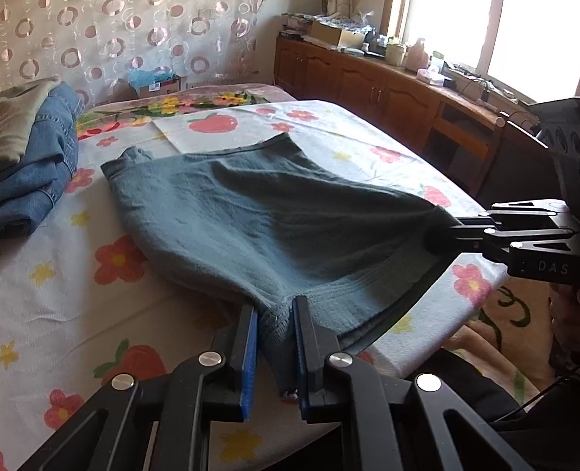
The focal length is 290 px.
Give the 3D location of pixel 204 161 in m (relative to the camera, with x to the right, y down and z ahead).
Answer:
(-0.097, -0.085, 0.312)

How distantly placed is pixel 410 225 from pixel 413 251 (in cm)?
2.0

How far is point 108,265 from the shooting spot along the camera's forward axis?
8.07 inches

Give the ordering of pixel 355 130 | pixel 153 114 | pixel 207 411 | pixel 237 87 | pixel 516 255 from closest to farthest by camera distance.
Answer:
1. pixel 207 411
2. pixel 516 255
3. pixel 355 130
4. pixel 153 114
5. pixel 237 87

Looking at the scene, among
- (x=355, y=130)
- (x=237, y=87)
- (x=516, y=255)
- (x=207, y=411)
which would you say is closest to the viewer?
(x=207, y=411)

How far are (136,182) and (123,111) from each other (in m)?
1.149

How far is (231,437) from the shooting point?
134 mm

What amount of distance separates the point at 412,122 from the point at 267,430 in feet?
5.097

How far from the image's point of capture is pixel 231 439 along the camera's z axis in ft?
0.438

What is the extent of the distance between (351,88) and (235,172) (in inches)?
63.77

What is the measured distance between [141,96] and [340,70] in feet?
4.194

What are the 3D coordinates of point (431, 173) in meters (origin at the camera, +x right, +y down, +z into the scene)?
(0.220, -0.095, 0.399)

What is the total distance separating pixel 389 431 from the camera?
5.0cm

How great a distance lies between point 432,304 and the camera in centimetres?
22.4

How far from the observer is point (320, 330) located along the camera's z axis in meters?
0.095

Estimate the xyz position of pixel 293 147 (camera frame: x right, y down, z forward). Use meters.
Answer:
(0.004, -0.106, 0.338)

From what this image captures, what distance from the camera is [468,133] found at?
1.115 meters

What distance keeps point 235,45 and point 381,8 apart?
3.702 ft

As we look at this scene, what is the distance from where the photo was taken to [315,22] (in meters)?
1.634

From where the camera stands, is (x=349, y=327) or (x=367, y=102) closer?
(x=349, y=327)

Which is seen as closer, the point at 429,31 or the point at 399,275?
the point at 399,275

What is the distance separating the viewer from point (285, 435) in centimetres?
14.0

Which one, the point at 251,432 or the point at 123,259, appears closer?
the point at 251,432
